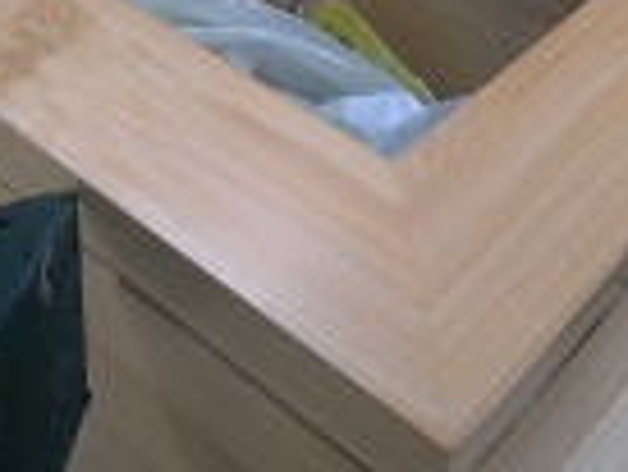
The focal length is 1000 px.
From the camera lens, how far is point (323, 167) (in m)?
0.102

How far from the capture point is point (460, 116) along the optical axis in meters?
0.100

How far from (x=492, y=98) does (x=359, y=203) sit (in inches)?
0.66

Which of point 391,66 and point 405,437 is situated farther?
point 391,66

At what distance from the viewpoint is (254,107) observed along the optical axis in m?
0.107

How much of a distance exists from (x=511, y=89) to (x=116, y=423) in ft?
0.221

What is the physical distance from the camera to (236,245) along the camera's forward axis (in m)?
0.094

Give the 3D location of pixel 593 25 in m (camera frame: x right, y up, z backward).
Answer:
(0.030, 0.023, -0.108)

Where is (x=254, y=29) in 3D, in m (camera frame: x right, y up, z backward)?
(-0.009, 0.032, -0.154)

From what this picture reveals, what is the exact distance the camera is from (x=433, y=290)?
92 mm

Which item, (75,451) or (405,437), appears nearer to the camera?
(405,437)

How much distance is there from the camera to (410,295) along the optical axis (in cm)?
9.1

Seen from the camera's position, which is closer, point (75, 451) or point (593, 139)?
point (593, 139)

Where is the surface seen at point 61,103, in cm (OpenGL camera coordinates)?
(-2.7, 1.4, -10.5)

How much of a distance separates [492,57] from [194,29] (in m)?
0.047

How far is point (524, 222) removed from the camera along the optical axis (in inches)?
3.79

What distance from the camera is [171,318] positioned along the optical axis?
0.098m

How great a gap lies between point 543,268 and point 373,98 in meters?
0.066

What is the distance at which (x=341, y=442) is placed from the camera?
9.2cm

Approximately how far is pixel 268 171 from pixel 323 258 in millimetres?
12
